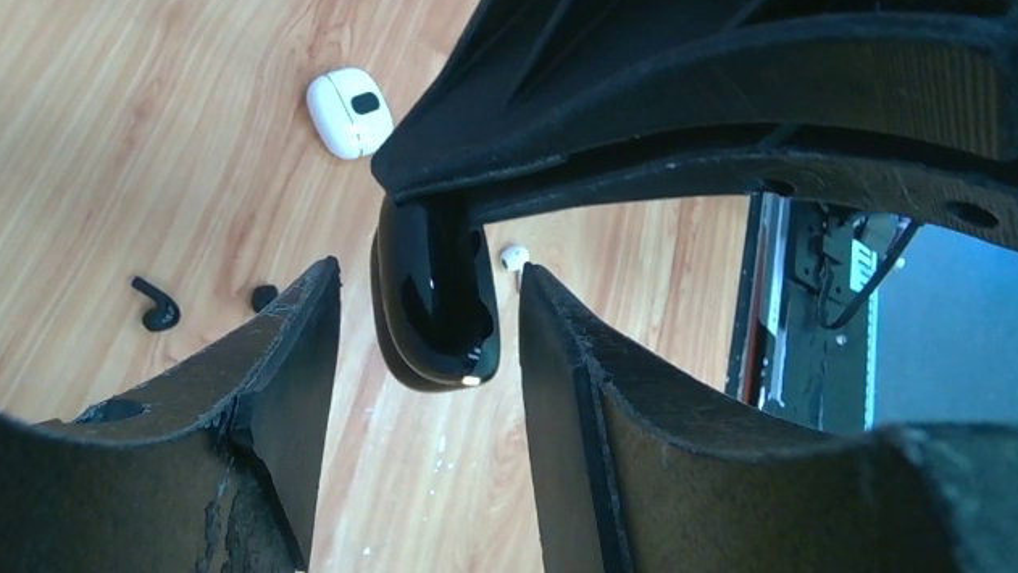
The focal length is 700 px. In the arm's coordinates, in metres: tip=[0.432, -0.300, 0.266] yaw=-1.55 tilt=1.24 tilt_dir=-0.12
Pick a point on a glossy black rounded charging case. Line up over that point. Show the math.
Glossy black rounded charging case: pixel (429, 250)
Going straight down, the gripper lands at: (412, 281)
Offset right in the image ≈ 0.003 m
Offset up in the image ≈ 0.007 m
Image right, in the arm's axes = (cos(yaw), sin(yaw)) = (cos(-1.55), sin(-1.55)) = (0.021, -1.000)
Image up, in the arm's axes = (-sin(yaw), cos(yaw)) = (1.000, 0.021)
Move = offset right × image right + offset up × image up = 0.003 × (0.021, -1.000) + 0.007 × (1.000, 0.021) = (0.007, -0.003) m
New position = tip + move = (0.432, -0.300) + (0.007, -0.003) = (0.439, -0.303) m
Length of the move = √(0.007² + (-0.003)²) = 0.008 m
Already lined up (within 0.02 m)? 0.008 < 0.02, so yes
